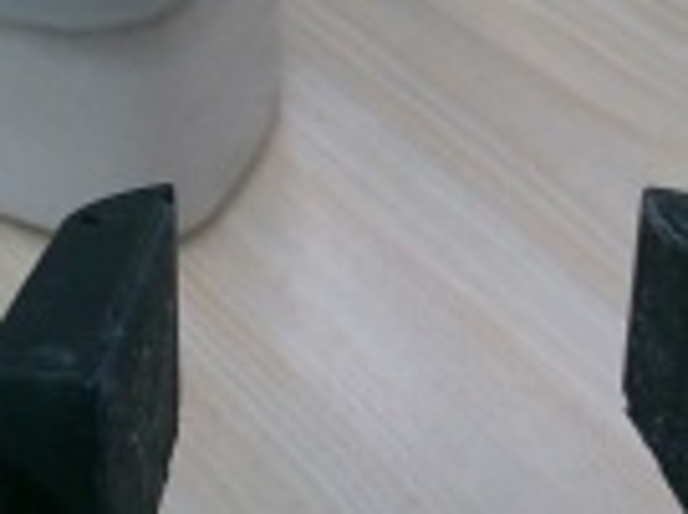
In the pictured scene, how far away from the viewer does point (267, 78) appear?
24.3 centimetres

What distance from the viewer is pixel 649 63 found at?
28.0 centimetres

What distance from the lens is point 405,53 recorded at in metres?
0.28

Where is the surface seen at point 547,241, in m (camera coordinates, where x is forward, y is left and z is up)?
(0.245, -0.045, 0.004)

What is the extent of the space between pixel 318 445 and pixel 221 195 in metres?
0.06

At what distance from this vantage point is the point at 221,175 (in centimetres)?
23.6

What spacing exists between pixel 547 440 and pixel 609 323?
0.03 meters

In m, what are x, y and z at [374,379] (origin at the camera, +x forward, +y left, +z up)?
(0.223, -0.006, -0.024)

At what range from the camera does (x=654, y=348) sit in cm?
9.8

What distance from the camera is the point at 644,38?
0.939ft

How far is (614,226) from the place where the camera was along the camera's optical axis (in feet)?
0.82

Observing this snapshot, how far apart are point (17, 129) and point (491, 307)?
10.3 centimetres

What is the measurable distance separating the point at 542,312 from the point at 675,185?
0.165ft

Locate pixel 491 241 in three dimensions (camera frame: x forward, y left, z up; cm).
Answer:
(24.5, -3.2, 0.4)

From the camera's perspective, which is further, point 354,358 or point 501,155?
point 501,155

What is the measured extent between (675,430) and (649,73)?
20.1 cm

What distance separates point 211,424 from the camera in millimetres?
215

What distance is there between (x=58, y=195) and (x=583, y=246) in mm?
113

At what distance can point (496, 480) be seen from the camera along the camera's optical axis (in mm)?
211
